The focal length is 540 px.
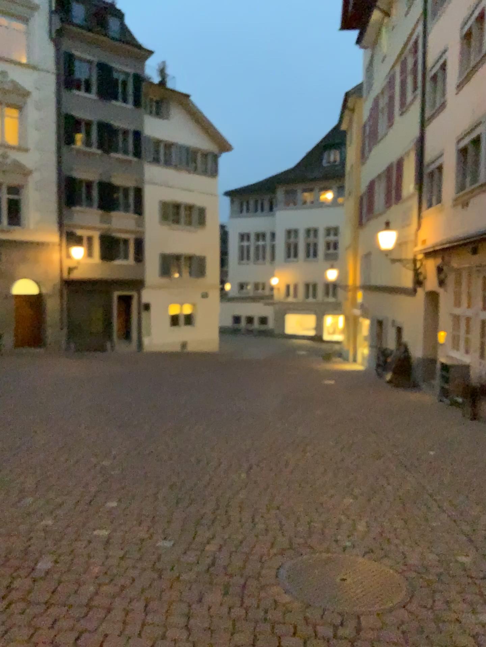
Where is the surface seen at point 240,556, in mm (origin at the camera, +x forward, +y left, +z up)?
(3264, 9, -1442)

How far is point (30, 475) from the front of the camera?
4.66m

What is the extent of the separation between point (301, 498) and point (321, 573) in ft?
4.50

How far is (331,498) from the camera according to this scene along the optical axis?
4.48 metres

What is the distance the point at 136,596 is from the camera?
2.72 m

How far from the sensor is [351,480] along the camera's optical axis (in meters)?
4.97

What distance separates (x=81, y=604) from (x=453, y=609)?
186cm

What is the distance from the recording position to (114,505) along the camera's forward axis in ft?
13.3

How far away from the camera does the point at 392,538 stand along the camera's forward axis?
12.1 ft

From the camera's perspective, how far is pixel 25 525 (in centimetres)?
355

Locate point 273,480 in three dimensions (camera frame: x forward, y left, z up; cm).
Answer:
(491, -28, -148)

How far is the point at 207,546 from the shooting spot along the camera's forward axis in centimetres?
339

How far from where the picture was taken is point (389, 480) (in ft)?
16.4

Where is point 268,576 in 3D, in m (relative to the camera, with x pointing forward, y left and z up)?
(3.02, -0.15, -1.45)
